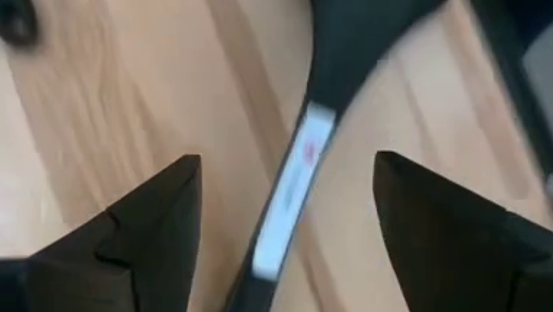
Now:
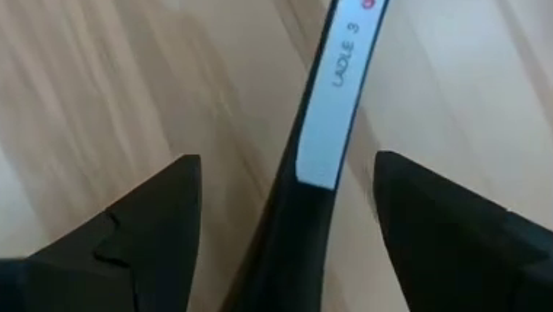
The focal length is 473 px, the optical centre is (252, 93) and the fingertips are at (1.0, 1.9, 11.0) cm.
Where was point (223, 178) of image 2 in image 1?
[208, 261]
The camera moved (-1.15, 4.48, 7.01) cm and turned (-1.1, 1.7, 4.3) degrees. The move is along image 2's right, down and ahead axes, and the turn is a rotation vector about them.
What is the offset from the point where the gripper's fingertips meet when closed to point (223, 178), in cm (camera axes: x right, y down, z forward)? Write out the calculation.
In image 1: (208, 261)
Lens distortion: small
With the camera's turn undone = (208, 261) rotated by (1.1, -1.7, -4.3) degrees = (207, 255)
Disparity in y = 255 − 178 = 77 px
Pixels from centre = 255 − 93 = 162 px
Depth = (focal length × move down − pixels from centre × move ahead) / disparity = (473 × 4.48 − 162 × 7.01) / 77 = (2119.04 − 1135.62) / 77 = 983.42 / 77 = 12.8 cm
Right of the camera = (x − centre x) × depth / focal length = (223 − 252) × 12.8 / 473 = -0.8 cm
Down from the camera = (y − centre y) × depth / focal length = (178 − 93) × 12.8 / 473 = 2.3 cm
Offset = (right, down, depth) − fingertips = (-0.8, 2.3, 12.8) − (1.0, 1.9, 11.0) = (-1.8, 0.4, 1.8) cm
Would closing now pinch that exact spot? no
